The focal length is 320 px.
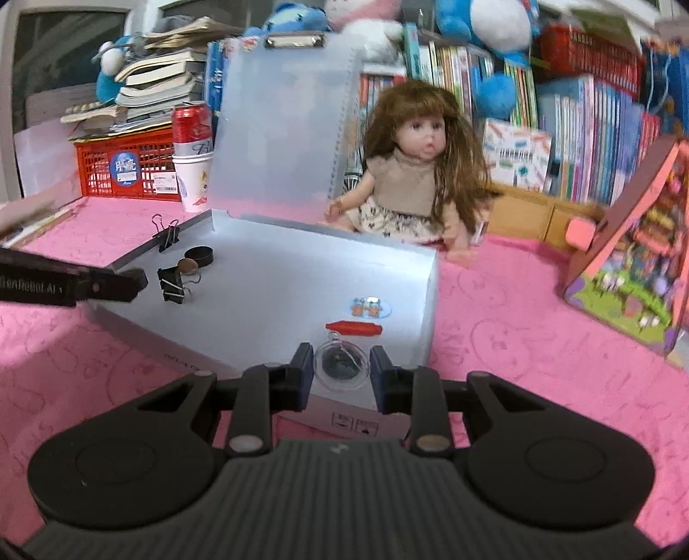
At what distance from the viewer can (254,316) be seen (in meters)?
0.270

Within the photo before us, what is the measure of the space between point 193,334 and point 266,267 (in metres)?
0.120

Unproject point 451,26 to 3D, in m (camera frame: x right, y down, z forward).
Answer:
(0.178, -0.399, 0.379)

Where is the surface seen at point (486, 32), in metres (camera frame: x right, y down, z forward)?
(0.243, -0.405, 0.380)

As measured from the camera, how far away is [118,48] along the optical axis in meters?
0.433

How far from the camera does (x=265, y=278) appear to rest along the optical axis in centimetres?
32.2

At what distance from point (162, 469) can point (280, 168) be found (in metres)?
0.461

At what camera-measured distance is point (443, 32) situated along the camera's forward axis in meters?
0.399

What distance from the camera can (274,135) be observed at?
450 mm

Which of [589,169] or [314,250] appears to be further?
[589,169]

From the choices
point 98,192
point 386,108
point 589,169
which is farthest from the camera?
point 98,192

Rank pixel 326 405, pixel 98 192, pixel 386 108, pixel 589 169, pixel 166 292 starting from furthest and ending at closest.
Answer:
pixel 98 192
pixel 589 169
pixel 386 108
pixel 166 292
pixel 326 405

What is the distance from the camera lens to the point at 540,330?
0.923ft

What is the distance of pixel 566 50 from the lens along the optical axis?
345 millimetres

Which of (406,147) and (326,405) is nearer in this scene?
(326,405)

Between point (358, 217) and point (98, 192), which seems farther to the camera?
point (98, 192)

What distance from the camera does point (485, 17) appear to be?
0.358 meters

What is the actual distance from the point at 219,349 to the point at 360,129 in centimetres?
36.1

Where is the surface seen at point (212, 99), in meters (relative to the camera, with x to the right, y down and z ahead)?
(-0.223, -0.305, 0.466)

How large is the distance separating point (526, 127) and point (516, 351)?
1.186ft

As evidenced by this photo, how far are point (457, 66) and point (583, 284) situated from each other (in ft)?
1.293

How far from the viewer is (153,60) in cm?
41.1

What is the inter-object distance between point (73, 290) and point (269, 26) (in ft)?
1.876
